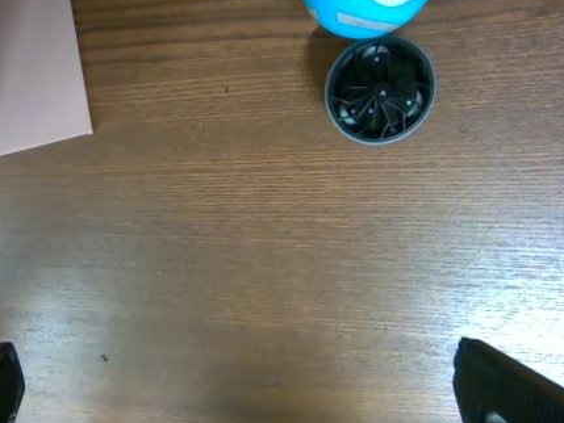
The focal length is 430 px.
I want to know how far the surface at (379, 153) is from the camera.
about 25.1 centimeters
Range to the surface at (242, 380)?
about 30.8 centimeters
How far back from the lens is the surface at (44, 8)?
about 21.5 centimeters
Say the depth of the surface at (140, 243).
about 28.3 centimeters
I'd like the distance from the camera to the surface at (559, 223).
about 25.4 centimeters
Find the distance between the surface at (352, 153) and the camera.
about 25.2 centimeters
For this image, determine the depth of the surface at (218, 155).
about 25.9 centimeters
